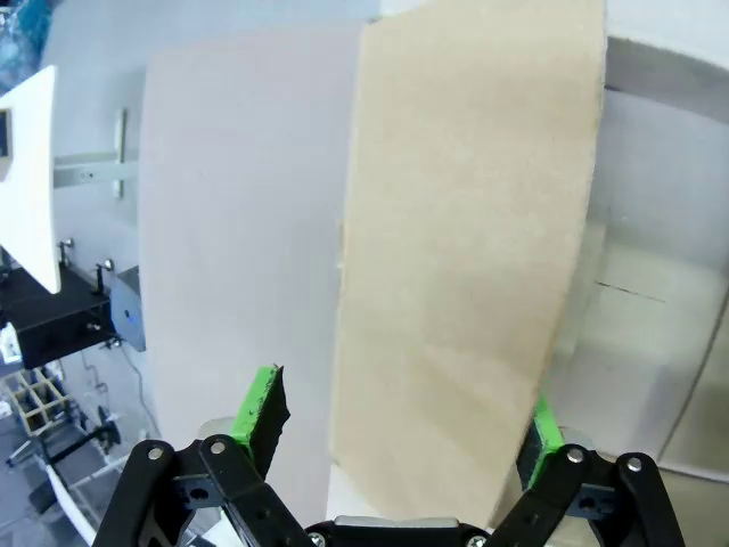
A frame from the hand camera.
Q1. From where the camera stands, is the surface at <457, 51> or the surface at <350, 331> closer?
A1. surface at <457, 51>

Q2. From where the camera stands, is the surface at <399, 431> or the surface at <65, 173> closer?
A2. surface at <399, 431>

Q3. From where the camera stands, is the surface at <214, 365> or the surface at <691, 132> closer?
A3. surface at <691, 132>

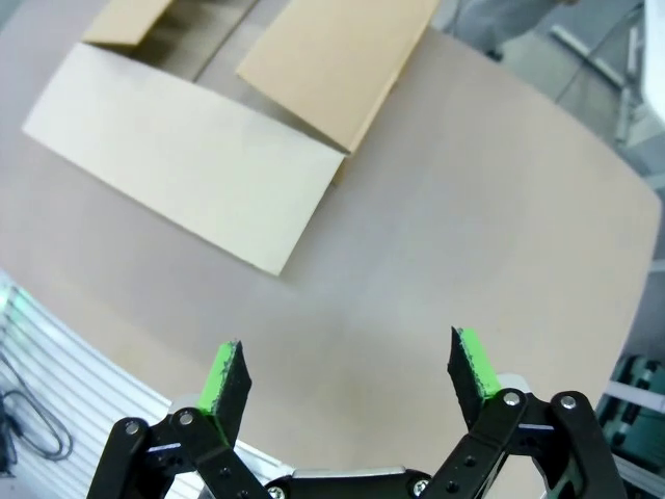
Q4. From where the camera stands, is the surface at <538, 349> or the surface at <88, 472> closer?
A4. surface at <538, 349>

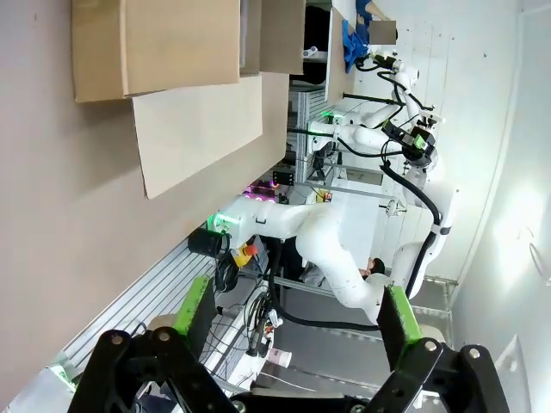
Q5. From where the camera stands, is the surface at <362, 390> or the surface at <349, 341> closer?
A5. surface at <362, 390>

